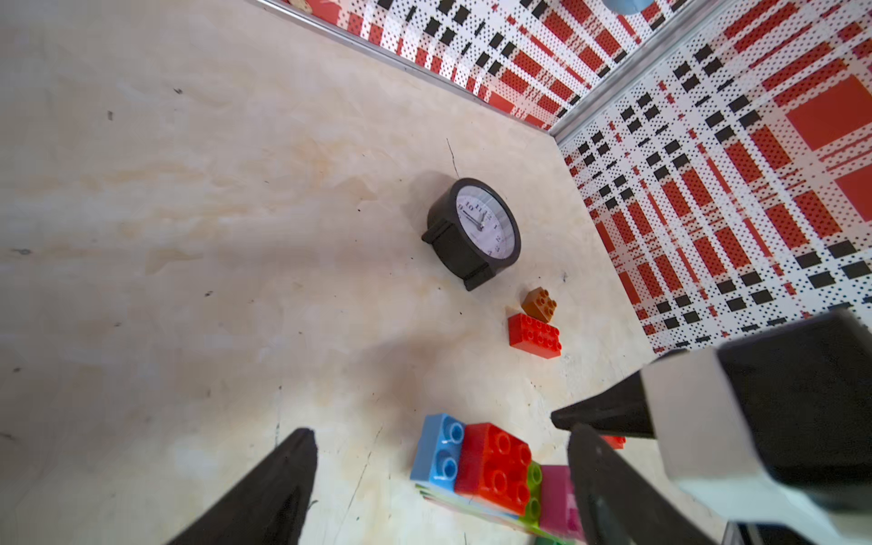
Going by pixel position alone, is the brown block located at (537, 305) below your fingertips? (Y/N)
N.
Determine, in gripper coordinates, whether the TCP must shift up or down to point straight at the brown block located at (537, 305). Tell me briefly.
The gripper should go down.
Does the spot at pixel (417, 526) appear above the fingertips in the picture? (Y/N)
N.
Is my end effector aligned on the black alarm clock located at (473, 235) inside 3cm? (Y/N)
N
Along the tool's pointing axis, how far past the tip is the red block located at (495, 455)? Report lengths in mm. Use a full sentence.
The forward offset of the red block located at (495, 455) from the gripper's fingertips along the gripper's axis is 39mm.
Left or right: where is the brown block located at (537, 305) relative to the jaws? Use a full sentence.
The side of the gripper that the brown block located at (537, 305) is on is the right.
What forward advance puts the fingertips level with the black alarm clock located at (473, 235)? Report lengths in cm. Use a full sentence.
Counting only the direction the gripper points, the black alarm clock located at (473, 235) is ahead of the jaw tips by 24.8cm.
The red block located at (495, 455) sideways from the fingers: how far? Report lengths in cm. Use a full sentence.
The TCP must translate sideways to align with the red block located at (495, 455), by 2.9cm to the right.
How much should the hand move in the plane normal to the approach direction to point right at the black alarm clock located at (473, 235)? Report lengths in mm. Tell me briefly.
It's 37mm to the right and 31mm down.
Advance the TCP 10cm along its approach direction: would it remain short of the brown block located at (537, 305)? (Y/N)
Y
